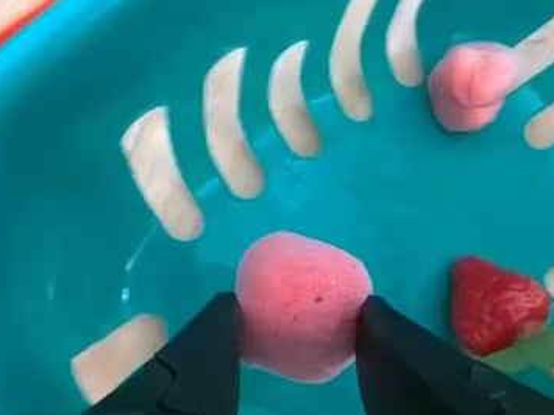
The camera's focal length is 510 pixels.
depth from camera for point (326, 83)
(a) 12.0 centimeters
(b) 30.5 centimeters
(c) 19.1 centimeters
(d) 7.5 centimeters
c
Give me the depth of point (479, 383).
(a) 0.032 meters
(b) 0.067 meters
b
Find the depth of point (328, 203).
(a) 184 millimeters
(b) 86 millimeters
a
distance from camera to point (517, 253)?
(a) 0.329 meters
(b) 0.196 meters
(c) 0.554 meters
b
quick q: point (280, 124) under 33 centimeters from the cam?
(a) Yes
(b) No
a
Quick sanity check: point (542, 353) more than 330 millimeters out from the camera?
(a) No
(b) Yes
a
